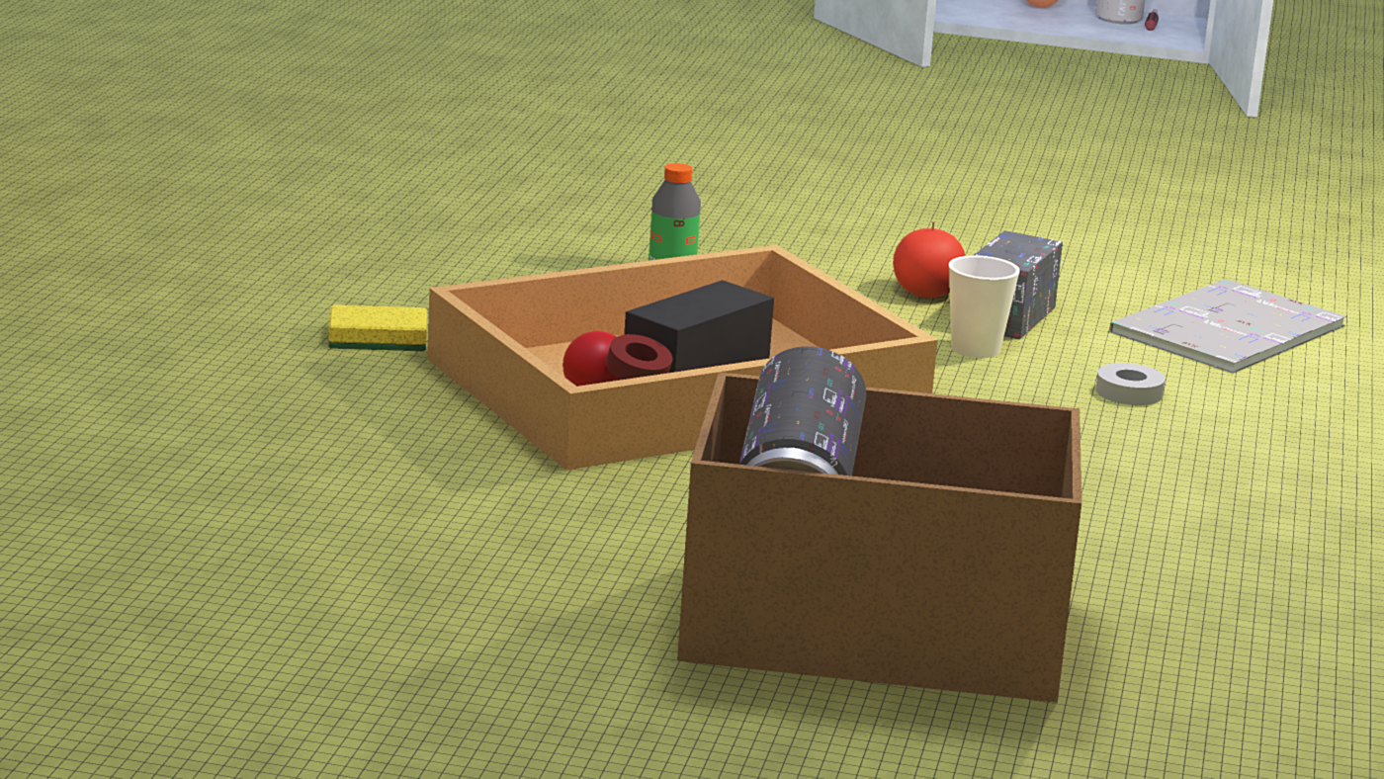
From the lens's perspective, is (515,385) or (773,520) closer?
(773,520)

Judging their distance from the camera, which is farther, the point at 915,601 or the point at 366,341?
the point at 366,341

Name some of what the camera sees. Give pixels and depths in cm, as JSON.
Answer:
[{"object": "bottle", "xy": [675, 216], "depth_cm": 310.8}, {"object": "jar", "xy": [806, 413], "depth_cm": 226.1}]

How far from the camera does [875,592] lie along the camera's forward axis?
224.9cm

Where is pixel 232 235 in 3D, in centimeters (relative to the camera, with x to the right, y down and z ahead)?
(-50.5, -16.9, 318.6)

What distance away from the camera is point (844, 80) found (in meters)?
3.958

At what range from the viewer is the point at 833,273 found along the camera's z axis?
3197 mm

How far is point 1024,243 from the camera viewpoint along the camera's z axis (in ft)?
10.144

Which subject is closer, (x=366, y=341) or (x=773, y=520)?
(x=773, y=520)

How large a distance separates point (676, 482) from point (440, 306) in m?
0.351

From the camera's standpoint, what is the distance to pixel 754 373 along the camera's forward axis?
2.702m

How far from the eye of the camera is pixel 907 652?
2264 mm

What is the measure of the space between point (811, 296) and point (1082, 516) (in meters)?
0.473

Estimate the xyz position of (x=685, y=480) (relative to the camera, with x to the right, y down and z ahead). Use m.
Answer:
(-0.006, 0.083, 2.628)

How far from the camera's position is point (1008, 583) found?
223.4cm

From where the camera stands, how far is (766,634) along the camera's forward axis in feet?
7.457

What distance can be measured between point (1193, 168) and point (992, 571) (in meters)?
1.550

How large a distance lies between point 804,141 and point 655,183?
0.283 meters
